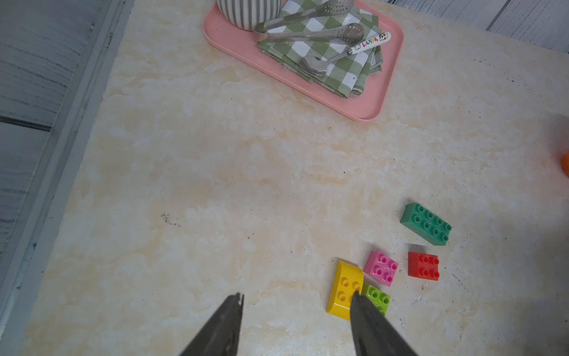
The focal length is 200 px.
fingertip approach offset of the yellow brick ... 10.5 centimetres.
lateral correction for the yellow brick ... Right.
